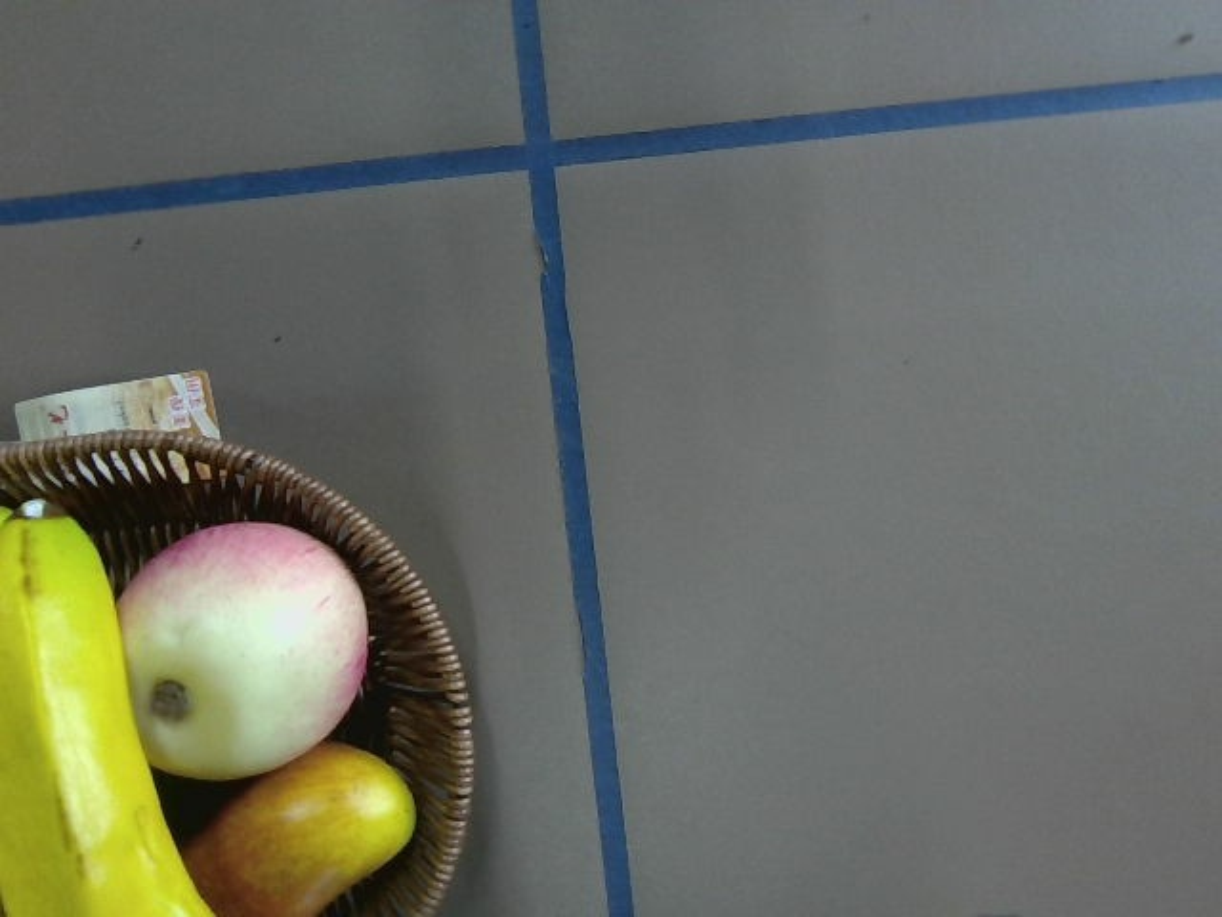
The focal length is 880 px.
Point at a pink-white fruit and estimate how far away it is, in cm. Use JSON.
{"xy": [243, 621], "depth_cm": 27.6}
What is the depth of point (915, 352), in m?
0.35
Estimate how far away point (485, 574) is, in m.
0.35
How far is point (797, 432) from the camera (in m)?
0.35
